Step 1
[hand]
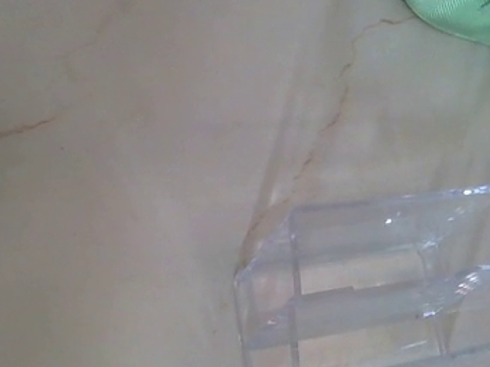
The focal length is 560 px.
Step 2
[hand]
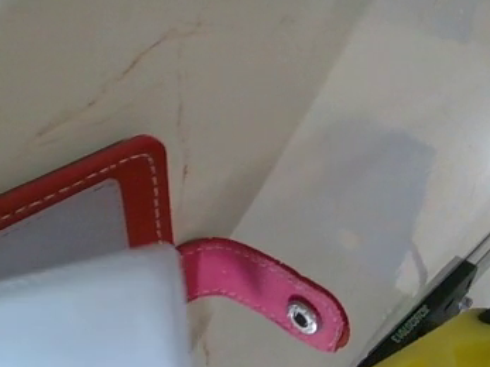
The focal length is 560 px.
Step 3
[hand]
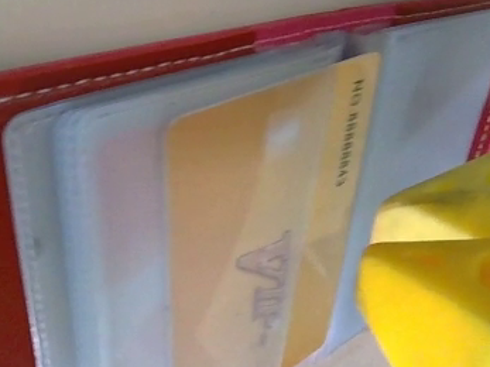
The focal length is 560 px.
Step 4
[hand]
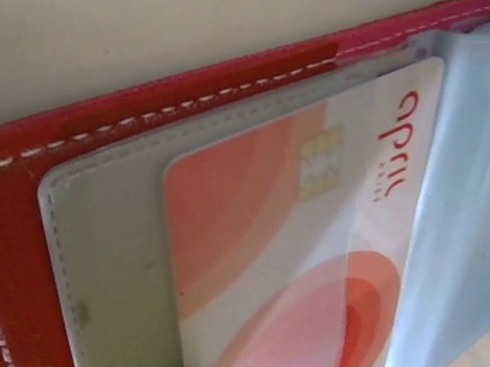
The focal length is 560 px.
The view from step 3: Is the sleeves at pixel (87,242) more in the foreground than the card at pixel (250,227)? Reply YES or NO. YES
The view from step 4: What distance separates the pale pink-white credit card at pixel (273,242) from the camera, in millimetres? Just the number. 87
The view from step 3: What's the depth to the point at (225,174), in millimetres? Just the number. 99
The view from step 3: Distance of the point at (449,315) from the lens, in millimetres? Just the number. 89
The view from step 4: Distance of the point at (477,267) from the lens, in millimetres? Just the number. 130
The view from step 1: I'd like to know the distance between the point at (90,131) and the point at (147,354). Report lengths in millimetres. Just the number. 99
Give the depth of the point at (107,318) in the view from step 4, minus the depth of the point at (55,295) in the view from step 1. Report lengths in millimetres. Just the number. -146
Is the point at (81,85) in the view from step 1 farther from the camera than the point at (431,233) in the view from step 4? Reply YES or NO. YES
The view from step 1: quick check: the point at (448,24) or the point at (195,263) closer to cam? point at (195,263)
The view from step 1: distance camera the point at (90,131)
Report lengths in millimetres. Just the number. 238
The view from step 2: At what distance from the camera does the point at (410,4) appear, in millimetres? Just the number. 187
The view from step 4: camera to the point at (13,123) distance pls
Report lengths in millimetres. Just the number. 58
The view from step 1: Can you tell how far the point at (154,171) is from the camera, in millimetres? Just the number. 245
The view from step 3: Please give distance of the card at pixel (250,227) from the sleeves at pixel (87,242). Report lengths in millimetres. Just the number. 37
